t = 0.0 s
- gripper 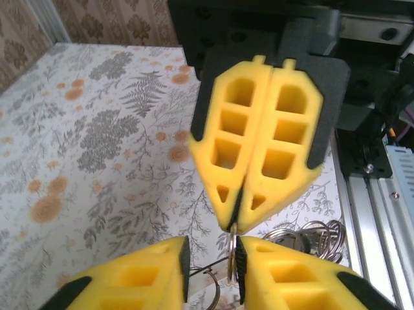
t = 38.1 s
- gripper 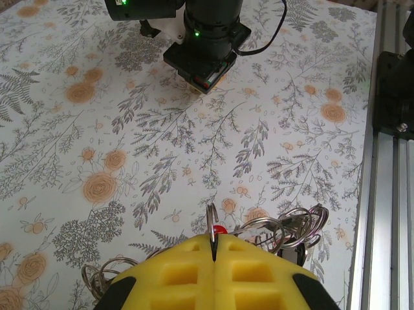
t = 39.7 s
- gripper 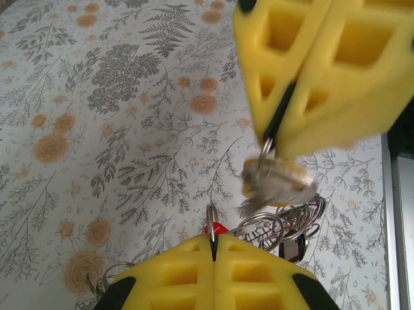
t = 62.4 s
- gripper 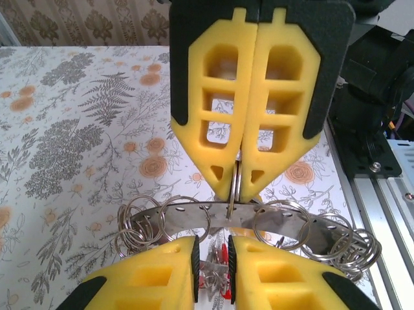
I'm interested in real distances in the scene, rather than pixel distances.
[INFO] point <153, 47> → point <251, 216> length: 563 mm
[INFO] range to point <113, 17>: 594 mm
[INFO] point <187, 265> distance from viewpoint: 69 mm
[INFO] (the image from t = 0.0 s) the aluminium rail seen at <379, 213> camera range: 350 mm
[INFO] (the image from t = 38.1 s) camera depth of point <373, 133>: 382 mm
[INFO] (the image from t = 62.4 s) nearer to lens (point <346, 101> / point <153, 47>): point <346, 101>
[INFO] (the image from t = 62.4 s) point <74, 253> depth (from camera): 283 mm
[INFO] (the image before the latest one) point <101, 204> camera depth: 301 mm
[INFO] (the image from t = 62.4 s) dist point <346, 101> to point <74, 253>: 400 mm
